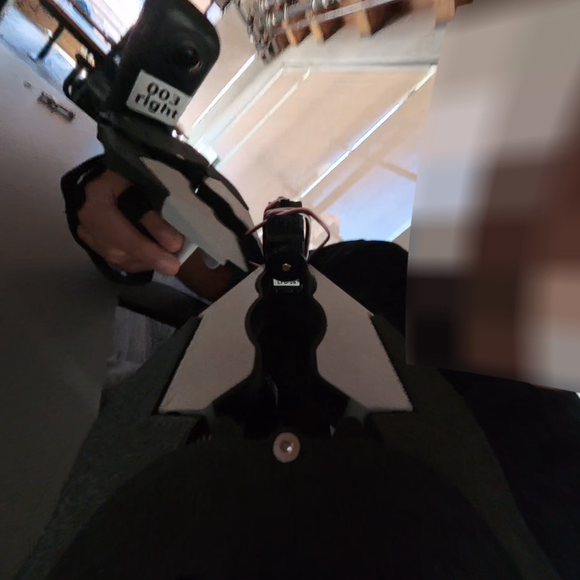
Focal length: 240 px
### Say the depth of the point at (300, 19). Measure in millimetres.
3909 millimetres

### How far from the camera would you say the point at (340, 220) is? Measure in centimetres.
226.7 centimetres

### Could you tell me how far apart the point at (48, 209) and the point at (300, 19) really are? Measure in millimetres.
5645 millimetres

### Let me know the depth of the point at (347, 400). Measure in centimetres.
6.6 centimetres

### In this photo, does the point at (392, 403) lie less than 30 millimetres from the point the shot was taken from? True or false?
false

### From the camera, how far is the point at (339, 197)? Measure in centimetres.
237.7 centimetres

